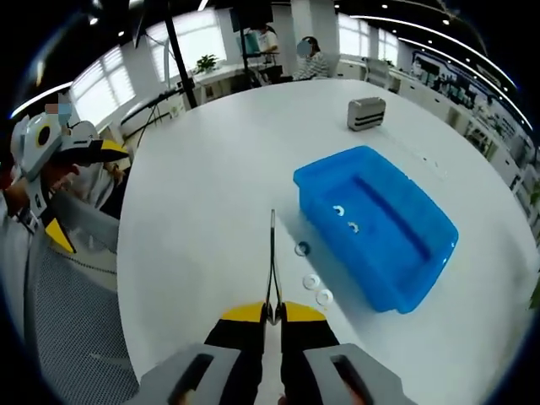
Find the distance between the point at (x=404, y=143) and the point at (x=306, y=121). In mm, please. No need to be exact. Approx. 230 mm
Depth reading at the point at (x=137, y=160) in mm? No need to be exact. Approx. 365 mm
What's the depth of the point at (x=283, y=289) in this frame in mm? No need to be exact. Approx. 158 mm
